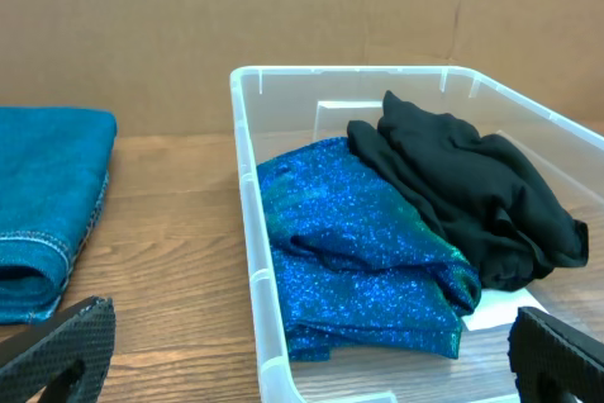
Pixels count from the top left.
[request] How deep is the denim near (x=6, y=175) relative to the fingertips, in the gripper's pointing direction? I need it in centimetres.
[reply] 26.1 centimetres
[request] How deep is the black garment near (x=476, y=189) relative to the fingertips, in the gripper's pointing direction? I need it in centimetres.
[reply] 21.3 centimetres
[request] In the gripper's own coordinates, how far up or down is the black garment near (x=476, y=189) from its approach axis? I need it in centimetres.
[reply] 7.8 centimetres down
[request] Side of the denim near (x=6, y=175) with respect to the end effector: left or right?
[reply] Left
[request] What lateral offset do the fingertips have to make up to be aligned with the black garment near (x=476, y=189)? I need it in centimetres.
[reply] 13.0 centimetres right
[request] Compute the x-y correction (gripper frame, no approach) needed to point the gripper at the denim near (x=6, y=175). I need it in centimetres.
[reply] 27.7 centimetres left, then 9.0 centimetres down
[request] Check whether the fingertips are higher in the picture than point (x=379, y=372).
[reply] Yes
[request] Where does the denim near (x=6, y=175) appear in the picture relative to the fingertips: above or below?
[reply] Above
